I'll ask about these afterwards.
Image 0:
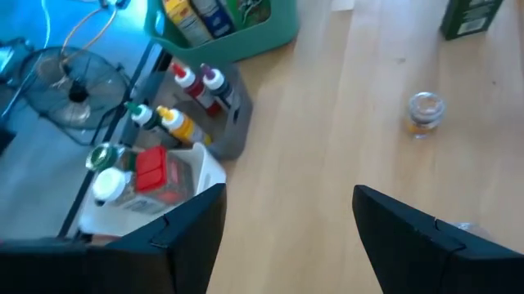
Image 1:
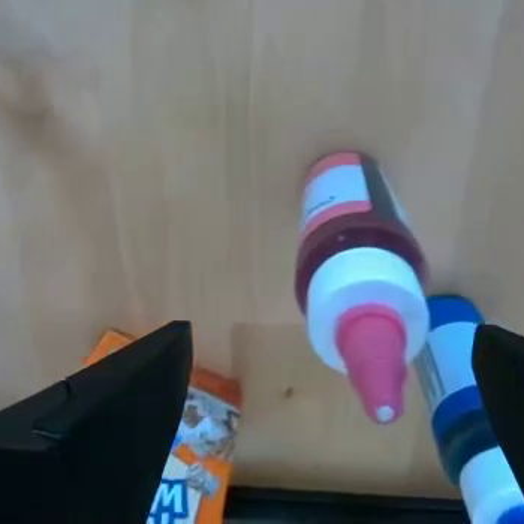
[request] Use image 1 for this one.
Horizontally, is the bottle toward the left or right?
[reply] right
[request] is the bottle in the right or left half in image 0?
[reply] left
